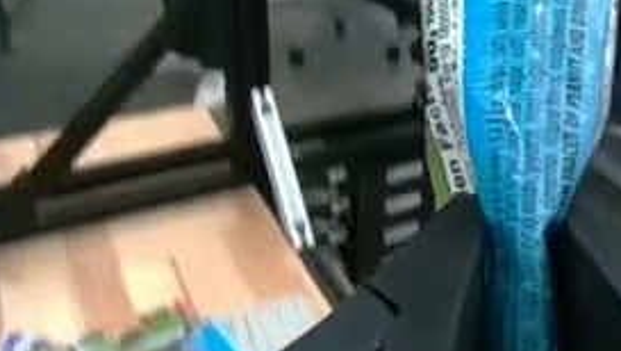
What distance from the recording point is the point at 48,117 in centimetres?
238.4

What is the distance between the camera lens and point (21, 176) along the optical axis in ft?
2.432

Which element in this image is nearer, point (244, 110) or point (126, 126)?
point (244, 110)

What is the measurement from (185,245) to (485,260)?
25.69 inches

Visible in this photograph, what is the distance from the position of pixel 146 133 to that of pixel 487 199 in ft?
2.669

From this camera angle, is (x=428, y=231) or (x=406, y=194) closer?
(x=428, y=231)

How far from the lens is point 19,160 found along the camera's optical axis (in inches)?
33.04

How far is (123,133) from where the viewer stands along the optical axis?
87.9cm

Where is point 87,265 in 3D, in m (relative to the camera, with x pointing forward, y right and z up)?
(0.706, -0.190, -0.077)

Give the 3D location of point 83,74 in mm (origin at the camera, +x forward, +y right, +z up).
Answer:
(2588, -733, 341)

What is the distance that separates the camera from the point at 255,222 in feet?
2.459

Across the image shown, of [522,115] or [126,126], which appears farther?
[126,126]

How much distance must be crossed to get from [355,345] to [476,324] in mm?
25

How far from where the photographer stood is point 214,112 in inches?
35.60

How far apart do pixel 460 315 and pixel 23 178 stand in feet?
2.378

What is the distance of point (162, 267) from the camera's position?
70.0 centimetres

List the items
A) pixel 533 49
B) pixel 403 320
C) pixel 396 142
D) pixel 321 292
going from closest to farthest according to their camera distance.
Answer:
pixel 403 320
pixel 533 49
pixel 321 292
pixel 396 142

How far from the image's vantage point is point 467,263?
0.264 feet

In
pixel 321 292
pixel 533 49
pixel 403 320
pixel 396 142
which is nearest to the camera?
pixel 403 320

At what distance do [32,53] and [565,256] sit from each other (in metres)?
2.819

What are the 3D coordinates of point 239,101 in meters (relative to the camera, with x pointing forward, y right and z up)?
(0.736, -0.065, 0.073)

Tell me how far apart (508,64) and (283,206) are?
2.084 ft

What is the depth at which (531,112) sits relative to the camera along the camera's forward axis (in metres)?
0.091
